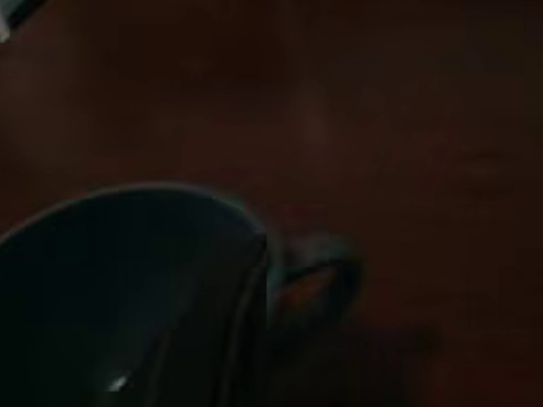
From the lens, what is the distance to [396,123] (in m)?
0.379

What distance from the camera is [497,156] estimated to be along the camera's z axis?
0.342 m

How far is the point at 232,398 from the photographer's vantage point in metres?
0.079

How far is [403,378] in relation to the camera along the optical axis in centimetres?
25.9

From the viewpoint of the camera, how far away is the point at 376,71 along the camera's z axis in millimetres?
421

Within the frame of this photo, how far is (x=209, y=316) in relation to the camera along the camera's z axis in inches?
3.46

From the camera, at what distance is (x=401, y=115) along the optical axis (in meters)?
0.383

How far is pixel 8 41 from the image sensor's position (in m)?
0.541
